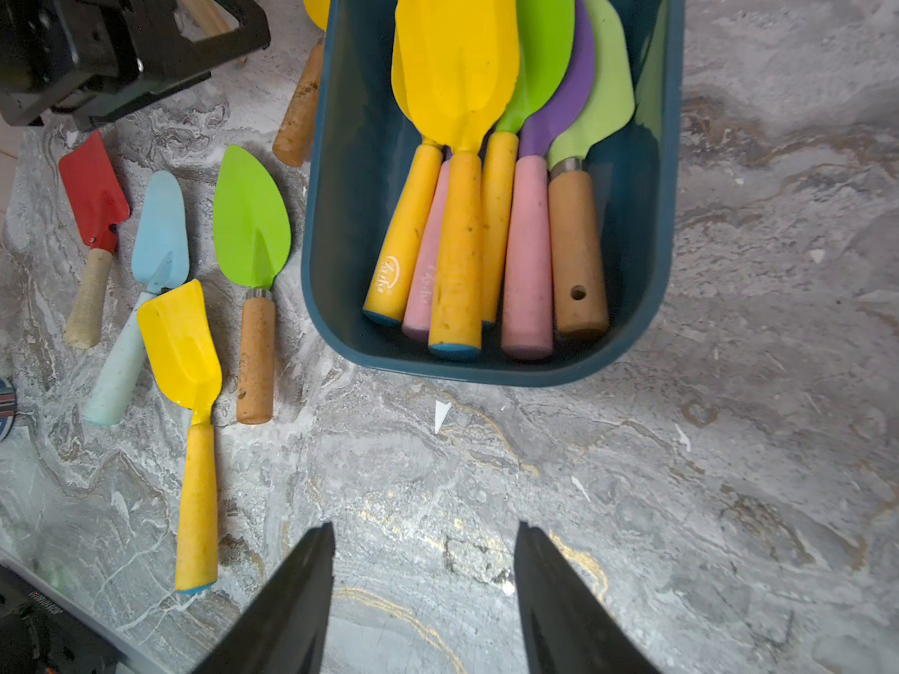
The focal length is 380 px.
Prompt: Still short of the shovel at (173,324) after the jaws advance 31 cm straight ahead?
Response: No

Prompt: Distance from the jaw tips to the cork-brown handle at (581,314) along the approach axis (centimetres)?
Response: 9.5 cm

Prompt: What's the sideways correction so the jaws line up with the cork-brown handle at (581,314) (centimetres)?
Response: 6.9 cm to the right

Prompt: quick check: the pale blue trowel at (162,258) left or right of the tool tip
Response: Left

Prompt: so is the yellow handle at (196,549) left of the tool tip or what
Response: Yes

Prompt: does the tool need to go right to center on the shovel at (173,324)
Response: No

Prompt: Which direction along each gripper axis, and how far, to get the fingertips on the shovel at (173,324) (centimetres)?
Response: 19.6 cm to the left; 3.6 cm down; 19.7 cm forward

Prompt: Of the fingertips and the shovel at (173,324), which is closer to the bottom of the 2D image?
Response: The fingertips

